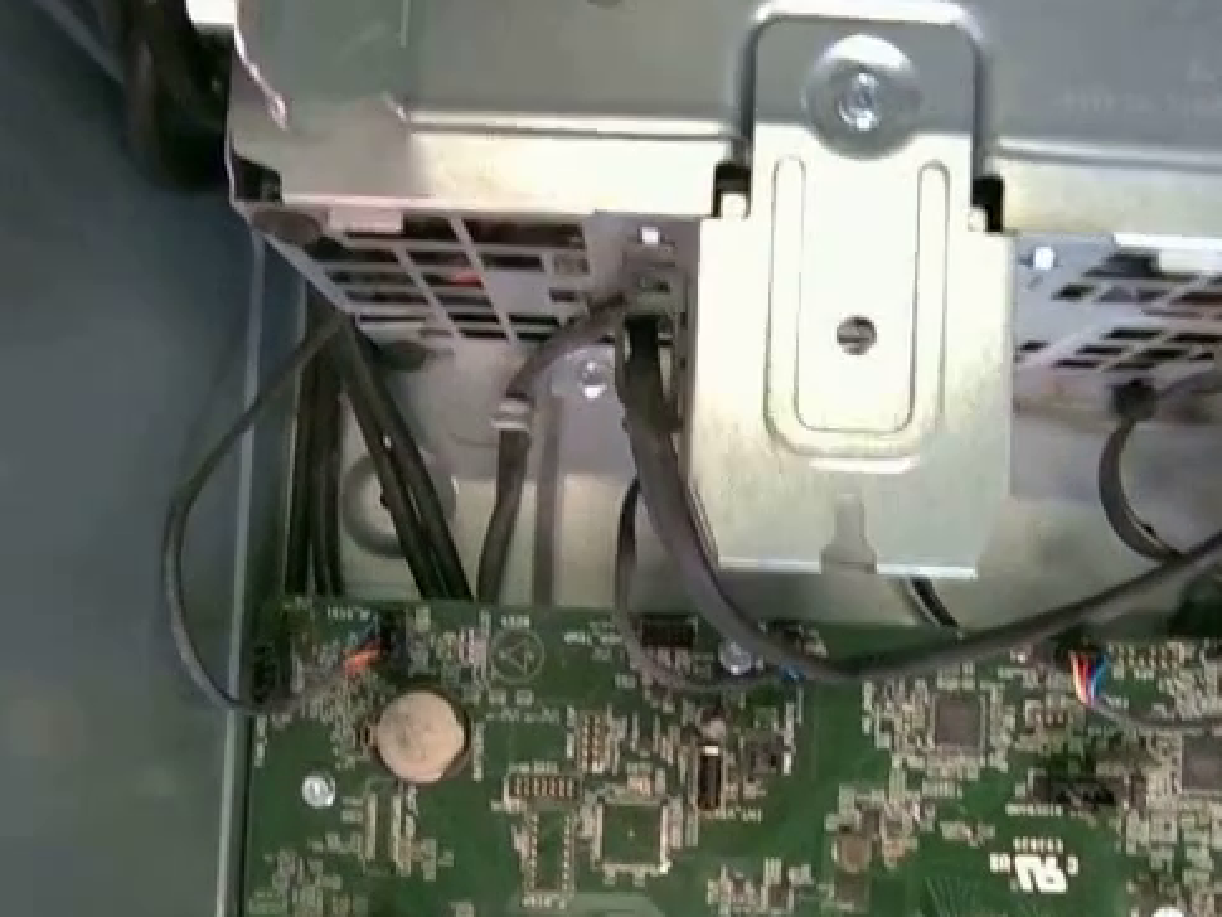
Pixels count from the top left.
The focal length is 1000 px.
Determine whether the metal socket bracket is narrower than 0.02 m.
(A) Yes
(B) No
Answer: B
What does the metal socket bracket measure lengthwise?
(A) 0.09 m
(B) 0.05 m
Answer: A
Give the depth of the metal socket bracket relative to the camera.
(A) 0.60 m
(B) 0.15 m
(C) 0.30 m
Answer: B
From where this photo was taken, how far away is the green motherboard?
(A) 0.39 m
(B) 1.13 m
(C) 0.23 m
(D) 0.66 m
Answer: C
